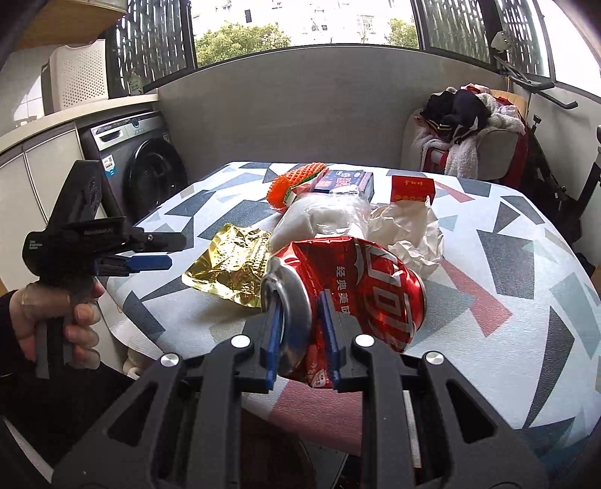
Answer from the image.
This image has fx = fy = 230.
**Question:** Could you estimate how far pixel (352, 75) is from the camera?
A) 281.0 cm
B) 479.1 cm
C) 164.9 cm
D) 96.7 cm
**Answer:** D) 96.7 cm

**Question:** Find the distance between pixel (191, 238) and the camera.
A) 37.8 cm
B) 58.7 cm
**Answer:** A) 37.8 cm

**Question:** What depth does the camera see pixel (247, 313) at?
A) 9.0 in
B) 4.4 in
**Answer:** A) 9.0 in

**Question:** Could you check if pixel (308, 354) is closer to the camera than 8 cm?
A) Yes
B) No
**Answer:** B) No

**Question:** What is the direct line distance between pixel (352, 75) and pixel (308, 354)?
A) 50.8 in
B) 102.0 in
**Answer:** A) 50.8 in

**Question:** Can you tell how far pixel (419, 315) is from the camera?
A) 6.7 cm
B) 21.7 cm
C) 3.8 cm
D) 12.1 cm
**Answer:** D) 12.1 cm

